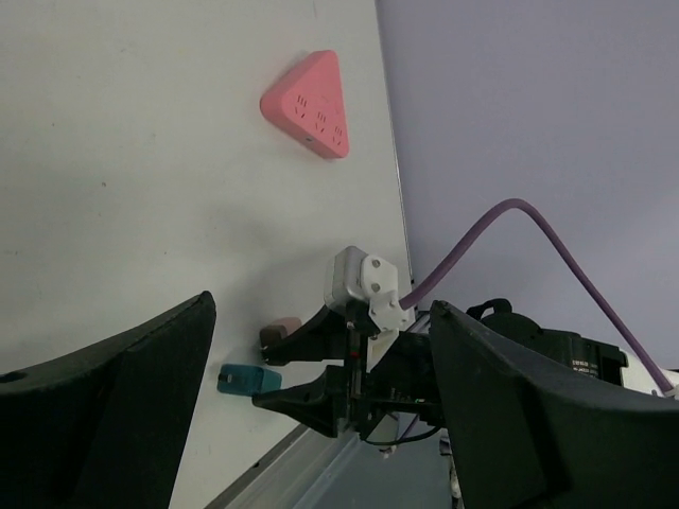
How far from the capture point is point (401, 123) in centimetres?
88.0

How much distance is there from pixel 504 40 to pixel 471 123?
0.154m

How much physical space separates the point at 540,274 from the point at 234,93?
2.142 feet

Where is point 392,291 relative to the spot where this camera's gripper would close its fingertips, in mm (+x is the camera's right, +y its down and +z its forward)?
(42, 5, 126)

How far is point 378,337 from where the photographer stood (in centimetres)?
30.1

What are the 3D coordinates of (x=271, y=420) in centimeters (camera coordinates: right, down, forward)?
(-7.1, 17.4, 44.1)

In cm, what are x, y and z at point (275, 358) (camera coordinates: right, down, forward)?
(-6.1, 9.9, 40.2)

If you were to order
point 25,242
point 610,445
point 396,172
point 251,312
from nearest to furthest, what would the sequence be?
point 610,445 < point 25,242 < point 251,312 < point 396,172

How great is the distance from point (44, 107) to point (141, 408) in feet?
0.868

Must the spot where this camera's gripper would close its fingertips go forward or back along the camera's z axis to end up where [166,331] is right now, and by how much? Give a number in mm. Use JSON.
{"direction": "back", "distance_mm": 42}

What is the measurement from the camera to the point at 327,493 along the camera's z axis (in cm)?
51.8

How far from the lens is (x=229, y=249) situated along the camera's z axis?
0.408 meters

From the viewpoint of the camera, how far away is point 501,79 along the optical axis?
30.46 inches

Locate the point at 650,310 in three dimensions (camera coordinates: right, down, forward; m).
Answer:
(0.551, 0.093, 0.723)

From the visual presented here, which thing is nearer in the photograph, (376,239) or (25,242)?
(25,242)

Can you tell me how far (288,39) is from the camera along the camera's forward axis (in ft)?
1.711

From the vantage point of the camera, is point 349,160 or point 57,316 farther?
point 349,160

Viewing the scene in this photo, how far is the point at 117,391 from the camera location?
0.278ft

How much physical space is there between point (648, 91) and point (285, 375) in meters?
0.727

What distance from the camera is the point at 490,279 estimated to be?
846mm

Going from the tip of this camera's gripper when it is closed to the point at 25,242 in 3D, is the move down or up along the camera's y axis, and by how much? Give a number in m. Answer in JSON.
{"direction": "up", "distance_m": 0.027}

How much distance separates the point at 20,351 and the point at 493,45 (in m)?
0.844

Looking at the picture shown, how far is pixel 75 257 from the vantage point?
28.1cm

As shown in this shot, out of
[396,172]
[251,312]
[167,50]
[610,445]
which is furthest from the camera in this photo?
[396,172]

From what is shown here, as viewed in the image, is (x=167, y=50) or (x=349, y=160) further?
(x=349, y=160)

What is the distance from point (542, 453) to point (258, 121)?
45.0 centimetres

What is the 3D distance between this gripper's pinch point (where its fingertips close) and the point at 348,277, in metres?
0.111
